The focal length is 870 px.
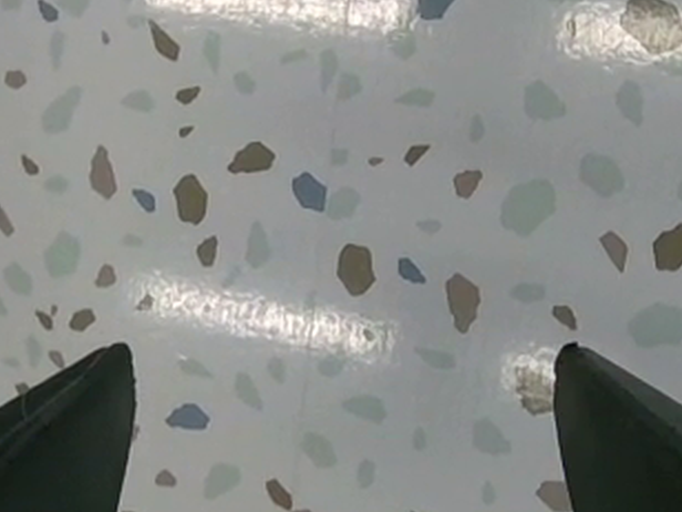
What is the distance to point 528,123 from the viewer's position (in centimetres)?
29.0

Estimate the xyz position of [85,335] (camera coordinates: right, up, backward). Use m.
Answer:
(-0.107, -0.033, -0.364)

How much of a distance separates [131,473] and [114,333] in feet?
0.198

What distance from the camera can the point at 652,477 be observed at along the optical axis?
0.330 feet

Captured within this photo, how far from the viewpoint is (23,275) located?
1.214 feet

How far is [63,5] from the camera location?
343 mm

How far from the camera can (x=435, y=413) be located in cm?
31.7

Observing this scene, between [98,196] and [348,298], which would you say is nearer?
[348,298]

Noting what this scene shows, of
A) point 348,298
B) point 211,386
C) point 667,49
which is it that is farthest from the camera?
point 211,386

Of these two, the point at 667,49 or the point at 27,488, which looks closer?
the point at 27,488

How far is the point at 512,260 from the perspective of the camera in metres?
0.299

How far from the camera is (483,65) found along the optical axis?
29.2cm

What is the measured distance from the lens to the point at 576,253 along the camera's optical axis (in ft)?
0.955

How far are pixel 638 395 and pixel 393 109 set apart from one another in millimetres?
202

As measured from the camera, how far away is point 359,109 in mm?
309

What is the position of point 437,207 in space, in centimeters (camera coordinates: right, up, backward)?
(3.4, 1.7, -30.5)

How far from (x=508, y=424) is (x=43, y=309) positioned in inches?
7.82

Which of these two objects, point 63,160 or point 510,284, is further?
point 63,160

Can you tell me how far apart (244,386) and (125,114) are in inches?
4.58

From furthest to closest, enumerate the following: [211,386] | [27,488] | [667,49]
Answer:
[211,386] → [667,49] → [27,488]

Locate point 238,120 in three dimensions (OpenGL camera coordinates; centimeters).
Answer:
(-3.8, 5.0, -32.5)

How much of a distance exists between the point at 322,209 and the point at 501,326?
77 mm
